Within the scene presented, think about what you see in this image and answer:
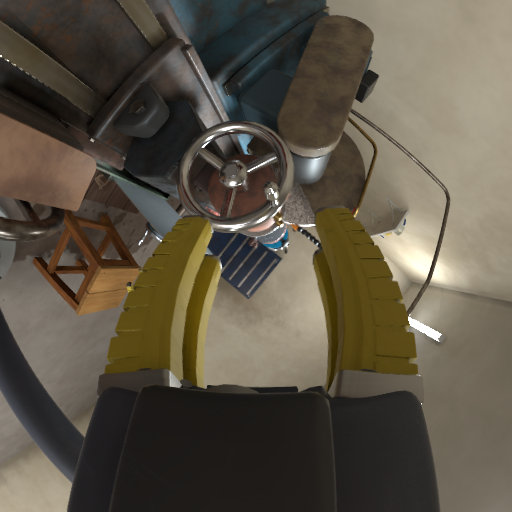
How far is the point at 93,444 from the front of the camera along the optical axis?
0.119ft

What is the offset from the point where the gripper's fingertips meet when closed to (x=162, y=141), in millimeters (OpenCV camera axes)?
(-131, -147, 131)

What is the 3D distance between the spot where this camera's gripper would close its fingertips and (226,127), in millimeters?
192

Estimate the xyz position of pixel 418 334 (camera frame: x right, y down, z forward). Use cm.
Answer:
(187.7, 90.7, 219.1)

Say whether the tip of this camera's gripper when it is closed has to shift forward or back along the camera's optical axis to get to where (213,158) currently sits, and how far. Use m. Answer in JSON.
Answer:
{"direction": "forward", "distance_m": 0.124}

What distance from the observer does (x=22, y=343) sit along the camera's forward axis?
104.9 cm

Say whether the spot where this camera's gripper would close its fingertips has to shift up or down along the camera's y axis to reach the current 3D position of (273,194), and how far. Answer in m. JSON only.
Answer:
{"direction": "up", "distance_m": 0.046}

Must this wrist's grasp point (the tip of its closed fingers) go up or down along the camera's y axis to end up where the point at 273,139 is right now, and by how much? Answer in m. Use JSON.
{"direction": "up", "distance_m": 0.127}

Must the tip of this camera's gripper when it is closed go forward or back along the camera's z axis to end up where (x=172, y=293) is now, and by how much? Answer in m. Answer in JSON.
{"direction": "back", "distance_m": 0.058}

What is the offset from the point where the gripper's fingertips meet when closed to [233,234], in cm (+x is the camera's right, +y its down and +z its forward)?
(-29.6, -27.0, 289.8)

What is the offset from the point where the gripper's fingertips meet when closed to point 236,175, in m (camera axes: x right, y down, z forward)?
(-0.028, -0.085, 0.114)

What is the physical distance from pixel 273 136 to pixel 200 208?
11.9 centimetres

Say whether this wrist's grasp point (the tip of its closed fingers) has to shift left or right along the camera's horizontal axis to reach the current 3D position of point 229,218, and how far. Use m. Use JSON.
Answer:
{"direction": "left", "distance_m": 0.035}

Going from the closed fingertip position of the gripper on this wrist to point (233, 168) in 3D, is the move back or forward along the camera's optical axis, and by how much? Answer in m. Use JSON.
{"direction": "forward", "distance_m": 0.112}

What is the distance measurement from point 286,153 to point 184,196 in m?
0.127

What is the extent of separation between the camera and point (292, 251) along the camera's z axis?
3.396 meters

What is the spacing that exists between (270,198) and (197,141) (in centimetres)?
13.5

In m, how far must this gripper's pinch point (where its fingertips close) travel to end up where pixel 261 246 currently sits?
2.849

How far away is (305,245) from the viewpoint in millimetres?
3371

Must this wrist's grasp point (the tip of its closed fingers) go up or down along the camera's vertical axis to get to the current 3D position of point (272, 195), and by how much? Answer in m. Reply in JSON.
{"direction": "up", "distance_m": 0.046}
